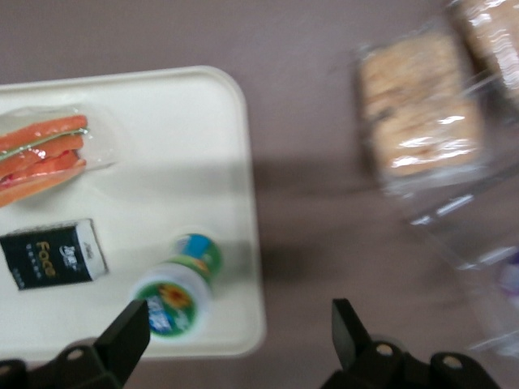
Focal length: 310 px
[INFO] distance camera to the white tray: 27 cm
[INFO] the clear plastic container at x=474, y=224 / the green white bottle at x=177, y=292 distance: 26 cm
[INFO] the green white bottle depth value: 19 cm
